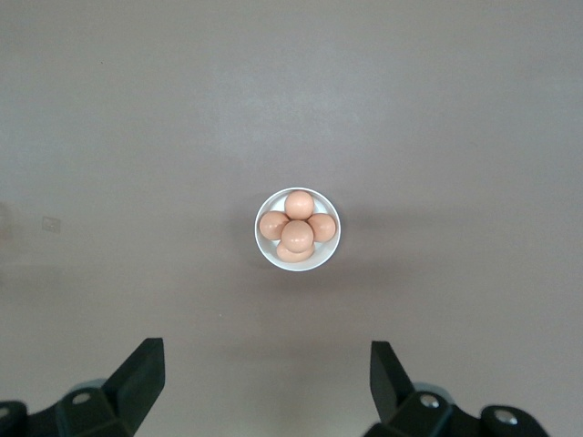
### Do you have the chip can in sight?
No

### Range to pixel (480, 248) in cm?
The depth is 53.1 cm.

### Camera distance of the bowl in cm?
Close to 50.5 cm.

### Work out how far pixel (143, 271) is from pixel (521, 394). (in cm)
Straight line: 64.3 cm.

